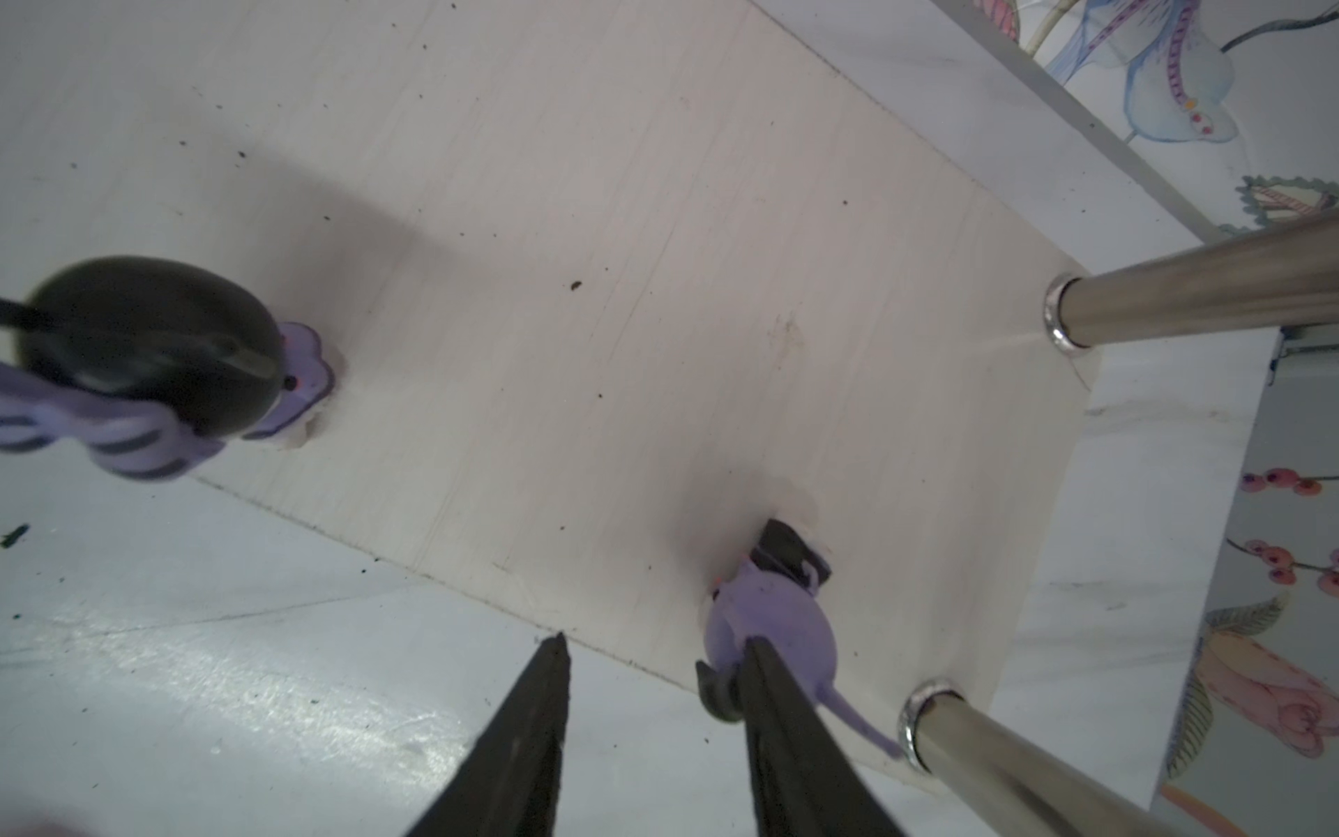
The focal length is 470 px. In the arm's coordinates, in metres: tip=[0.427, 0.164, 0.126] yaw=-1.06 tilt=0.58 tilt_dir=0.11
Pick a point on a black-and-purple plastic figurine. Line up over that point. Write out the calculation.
Black-and-purple plastic figurine: at (160, 367)
Going straight down, the gripper lands at: (607, 584)
Offset right in the image ≈ -0.083 m
Offset up in the image ≈ 0.055 m
Image right, in the arm's axes = (cos(yaw), sin(yaw)) = (cos(-1.06), sin(-1.06)) = (0.489, -0.872)
Image up, in the arm's axes = (-sin(yaw), cos(yaw)) = (0.872, 0.489)
Move = offset right · image right + offset up · image up = -0.083 · (0.489, -0.872) + 0.055 · (0.872, 0.489) = (0.007, 0.099) m
Target = tip + move = (0.427, 0.164) + (0.007, 0.099) = (0.434, 0.263) m
Distance to move = √(0.007² + 0.099²) = 0.099 m
Lined up before moving (within 0.02 m)? 0.099 ≥ 0.02, so no
